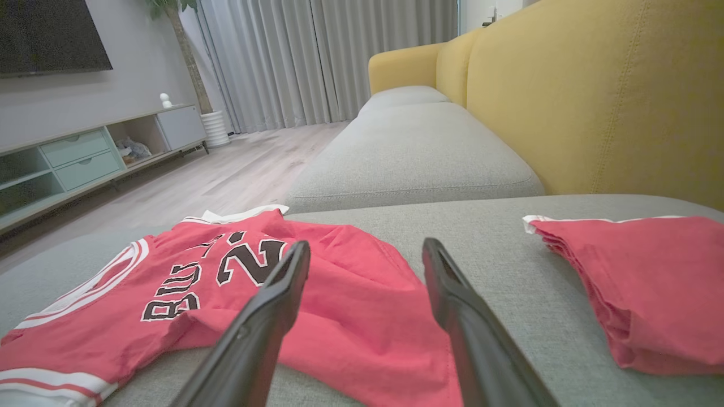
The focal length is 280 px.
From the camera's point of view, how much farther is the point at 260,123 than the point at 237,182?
1.81 metres
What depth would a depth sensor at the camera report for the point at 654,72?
0.38 metres
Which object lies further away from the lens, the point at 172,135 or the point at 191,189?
the point at 172,135
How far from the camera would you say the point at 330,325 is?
0.19 metres
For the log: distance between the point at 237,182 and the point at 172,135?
1.08 metres
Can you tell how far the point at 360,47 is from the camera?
3.15 metres
